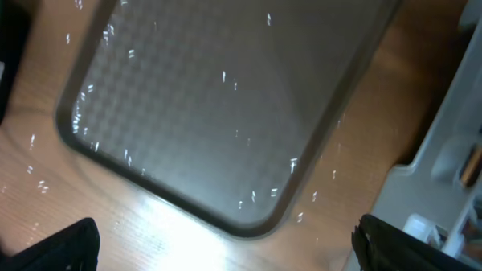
By how much, and which way, is the black tray at [217, 136] off to the side of the gripper?
7 millimetres to the left.
How far ahead of the fingertips, along the gripper's axis, is the black tray at [217, 136]?
~202 millimetres.
